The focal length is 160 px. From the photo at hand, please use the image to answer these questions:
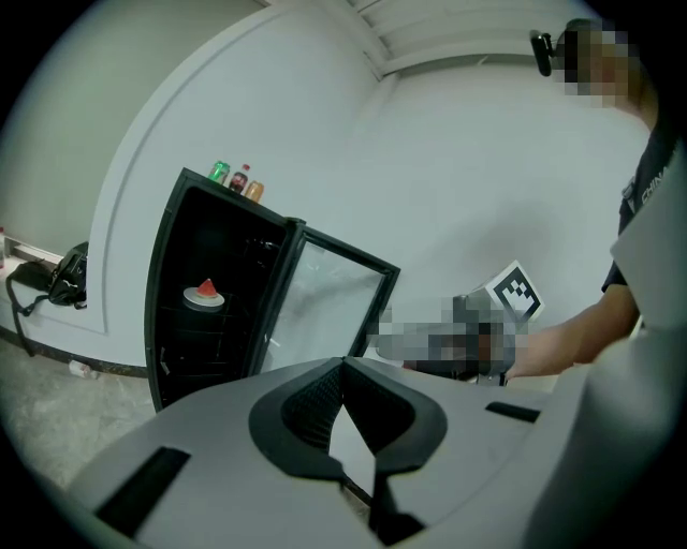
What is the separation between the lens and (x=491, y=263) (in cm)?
41.4

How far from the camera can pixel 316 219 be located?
35.81 inches

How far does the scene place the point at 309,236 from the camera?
0.521 m

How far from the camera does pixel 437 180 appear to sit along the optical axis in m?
0.567

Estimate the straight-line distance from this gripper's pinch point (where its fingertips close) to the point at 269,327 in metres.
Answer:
0.514

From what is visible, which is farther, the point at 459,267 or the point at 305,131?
the point at 305,131

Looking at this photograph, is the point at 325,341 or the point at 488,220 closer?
the point at 488,220

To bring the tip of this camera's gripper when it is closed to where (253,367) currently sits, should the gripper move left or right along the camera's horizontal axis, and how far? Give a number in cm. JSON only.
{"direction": "left", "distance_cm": 34.7}

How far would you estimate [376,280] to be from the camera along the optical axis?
0.637 m

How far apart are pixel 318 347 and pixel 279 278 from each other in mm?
475

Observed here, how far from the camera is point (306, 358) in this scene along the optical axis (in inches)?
32.45

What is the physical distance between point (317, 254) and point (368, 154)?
712 millimetres

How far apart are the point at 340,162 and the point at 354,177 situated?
19.5 cm

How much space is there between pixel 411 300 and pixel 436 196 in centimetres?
42.9

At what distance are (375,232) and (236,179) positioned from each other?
0.621 metres

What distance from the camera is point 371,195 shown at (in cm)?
74.4

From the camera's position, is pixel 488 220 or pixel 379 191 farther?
pixel 379 191

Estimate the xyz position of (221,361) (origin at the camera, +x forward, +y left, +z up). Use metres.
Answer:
(0.712, 0.674, -0.478)

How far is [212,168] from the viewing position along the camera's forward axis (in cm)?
43.6

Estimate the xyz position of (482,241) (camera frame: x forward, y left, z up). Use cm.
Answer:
(43.8, -46.2, 11.4)

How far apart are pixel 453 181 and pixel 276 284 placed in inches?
30.59

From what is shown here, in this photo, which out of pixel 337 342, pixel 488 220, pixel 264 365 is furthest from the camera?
pixel 337 342

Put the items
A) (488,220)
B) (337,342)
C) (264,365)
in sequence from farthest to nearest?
(337,342)
(264,365)
(488,220)

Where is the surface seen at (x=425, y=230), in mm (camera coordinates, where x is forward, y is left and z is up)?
(572, -314, 176)

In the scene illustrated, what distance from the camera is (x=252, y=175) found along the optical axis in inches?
22.86

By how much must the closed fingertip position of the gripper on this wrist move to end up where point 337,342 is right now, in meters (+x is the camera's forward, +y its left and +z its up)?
(0.617, 0.036, -0.260)

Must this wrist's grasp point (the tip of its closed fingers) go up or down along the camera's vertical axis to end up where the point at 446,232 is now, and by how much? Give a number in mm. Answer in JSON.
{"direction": "up", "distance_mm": 213}
